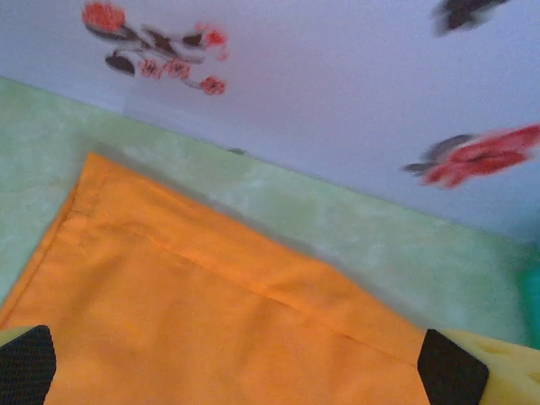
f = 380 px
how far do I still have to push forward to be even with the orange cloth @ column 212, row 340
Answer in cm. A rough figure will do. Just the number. 15
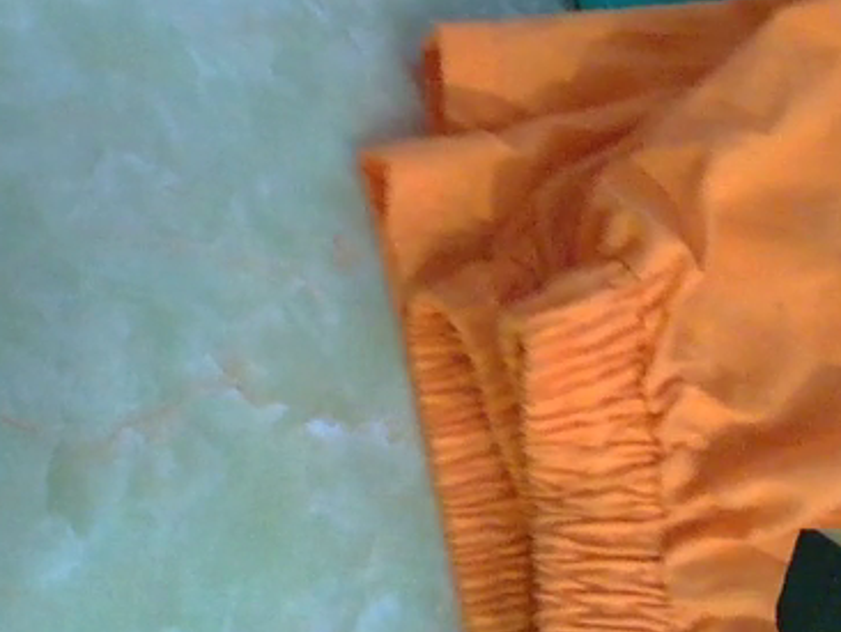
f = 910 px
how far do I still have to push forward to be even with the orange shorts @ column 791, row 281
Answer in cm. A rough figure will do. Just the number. 17
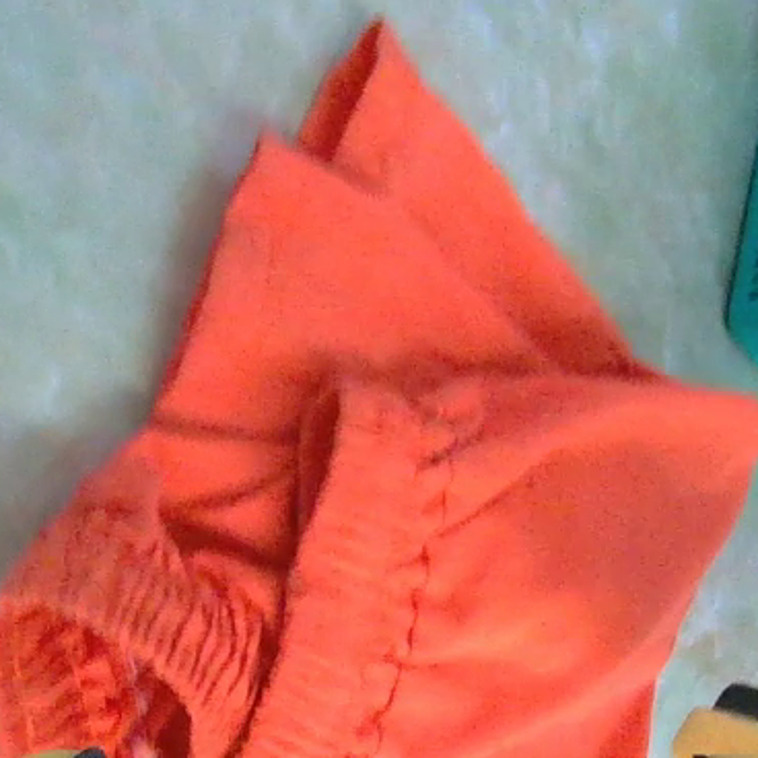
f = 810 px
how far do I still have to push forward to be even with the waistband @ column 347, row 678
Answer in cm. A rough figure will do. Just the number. 9
